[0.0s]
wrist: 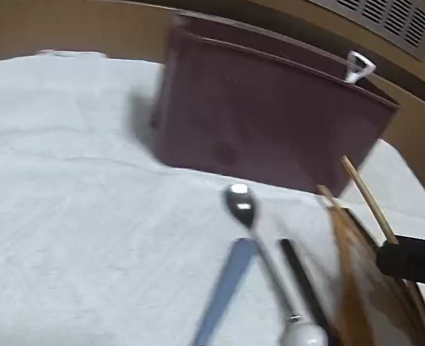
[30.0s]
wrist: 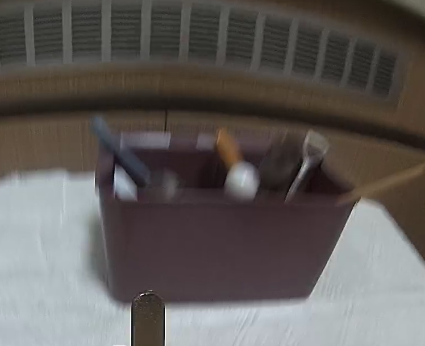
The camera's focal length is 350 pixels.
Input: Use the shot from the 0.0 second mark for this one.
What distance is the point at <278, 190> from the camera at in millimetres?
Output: about 271 millimetres
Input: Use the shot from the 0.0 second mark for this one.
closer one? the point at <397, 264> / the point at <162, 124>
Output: the point at <397, 264>
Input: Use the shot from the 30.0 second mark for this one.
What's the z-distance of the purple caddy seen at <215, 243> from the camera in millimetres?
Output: about 235 millimetres
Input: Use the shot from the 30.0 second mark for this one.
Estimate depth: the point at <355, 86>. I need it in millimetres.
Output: about 391 millimetres
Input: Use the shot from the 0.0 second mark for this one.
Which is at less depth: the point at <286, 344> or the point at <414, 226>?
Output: the point at <286, 344>
